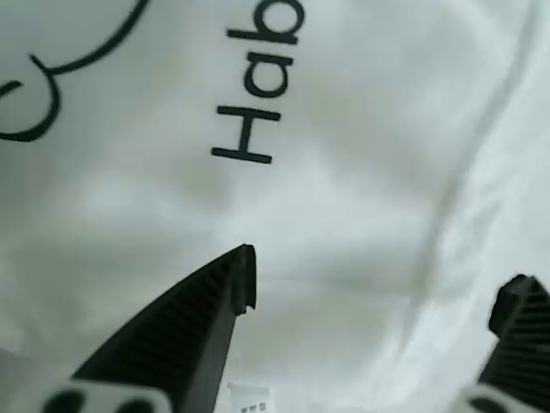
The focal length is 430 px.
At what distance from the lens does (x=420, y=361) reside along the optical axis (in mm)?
196

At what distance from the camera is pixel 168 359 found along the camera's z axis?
8.9 centimetres

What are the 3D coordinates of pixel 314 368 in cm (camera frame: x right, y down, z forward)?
(1.8, 7.5, 20.0)

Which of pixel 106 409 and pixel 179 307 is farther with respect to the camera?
pixel 179 307

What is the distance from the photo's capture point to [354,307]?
0.187 metres

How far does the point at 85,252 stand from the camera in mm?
181

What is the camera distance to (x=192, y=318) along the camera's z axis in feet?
0.334

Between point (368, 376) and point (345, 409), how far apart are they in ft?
0.076

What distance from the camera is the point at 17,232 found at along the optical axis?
178 mm

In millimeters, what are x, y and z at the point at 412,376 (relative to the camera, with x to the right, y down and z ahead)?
(64, 79, 201)

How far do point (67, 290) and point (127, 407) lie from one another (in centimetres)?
13.3

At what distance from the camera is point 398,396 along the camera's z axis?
0.206 meters

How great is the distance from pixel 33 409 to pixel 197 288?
0.048m

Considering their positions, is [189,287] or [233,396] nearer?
[189,287]

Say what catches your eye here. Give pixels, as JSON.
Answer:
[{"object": "white cloth", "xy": [350, 195]}]

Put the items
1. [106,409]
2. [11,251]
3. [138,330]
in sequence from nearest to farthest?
1. [106,409]
2. [138,330]
3. [11,251]

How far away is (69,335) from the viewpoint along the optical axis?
196mm

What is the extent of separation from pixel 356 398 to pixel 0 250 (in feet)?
0.565
